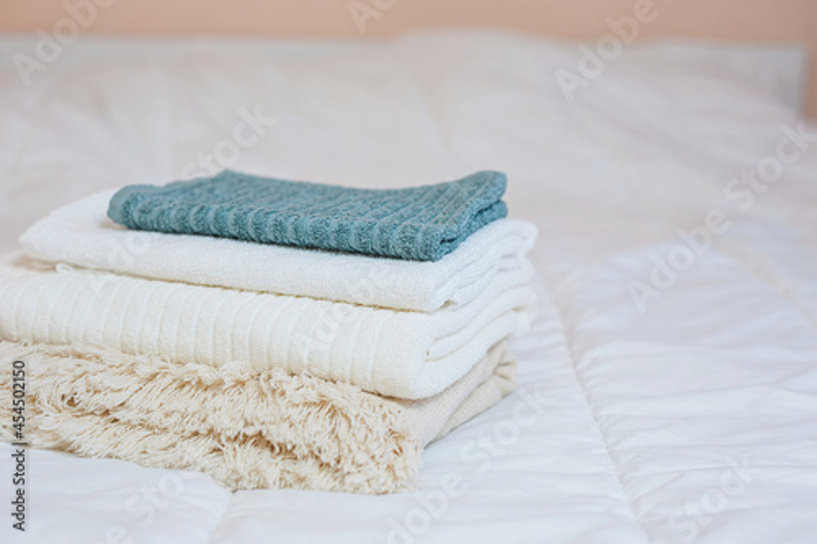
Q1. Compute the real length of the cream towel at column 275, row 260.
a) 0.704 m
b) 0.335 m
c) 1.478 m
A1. b

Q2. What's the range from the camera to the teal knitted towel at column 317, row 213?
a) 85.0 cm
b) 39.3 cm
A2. a

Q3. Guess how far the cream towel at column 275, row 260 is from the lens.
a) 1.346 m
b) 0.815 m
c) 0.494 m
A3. b

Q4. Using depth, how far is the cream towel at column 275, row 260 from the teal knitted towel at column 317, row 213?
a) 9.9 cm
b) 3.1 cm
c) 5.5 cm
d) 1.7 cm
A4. c

